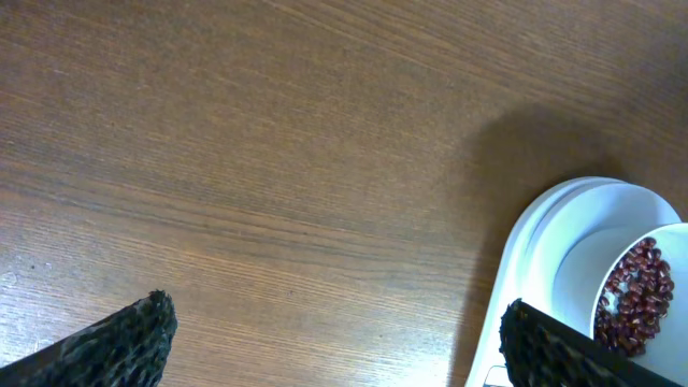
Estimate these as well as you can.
How far in front of the tool tip does the bowl located at (x=593, y=257) sit along the gripper's axis, ignoring sideways offset? [centimetres] 11.8
How far ahead of your fingertips is the scale located at (x=588, y=204), counting only the way the gripper faces? [centimetres] 15.4
Compute the lateral displacement of the scale located at (x=588, y=204) from the center of the fingertips. [centimetres] 17.9 to the right
State whether the bowl located at (x=593, y=257) appears left or right of the gripper. right
